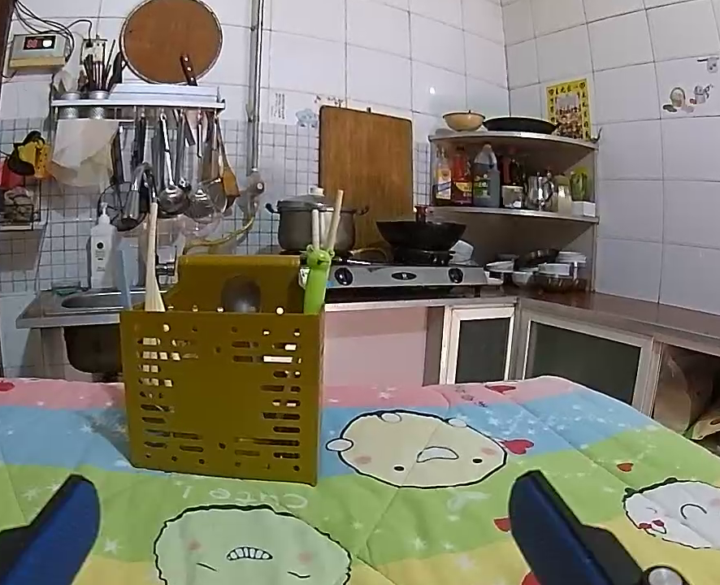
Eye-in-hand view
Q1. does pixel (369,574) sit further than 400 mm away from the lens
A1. No

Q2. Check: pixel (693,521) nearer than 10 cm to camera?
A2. No

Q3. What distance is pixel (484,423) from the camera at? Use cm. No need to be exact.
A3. 46 cm

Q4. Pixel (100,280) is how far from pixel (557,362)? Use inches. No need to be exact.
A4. 60 in

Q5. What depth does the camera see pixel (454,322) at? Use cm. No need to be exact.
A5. 157 cm

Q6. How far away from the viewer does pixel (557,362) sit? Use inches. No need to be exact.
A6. 61 in

